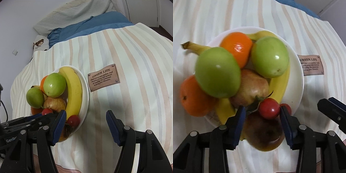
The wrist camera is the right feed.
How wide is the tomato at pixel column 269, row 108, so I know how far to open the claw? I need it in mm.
About 24 mm.
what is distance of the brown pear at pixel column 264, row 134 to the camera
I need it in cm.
About 10.7 cm.
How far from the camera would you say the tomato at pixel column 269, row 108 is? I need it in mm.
About 105 mm.
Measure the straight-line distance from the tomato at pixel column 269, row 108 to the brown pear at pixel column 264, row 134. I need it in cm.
About 3.4 cm.
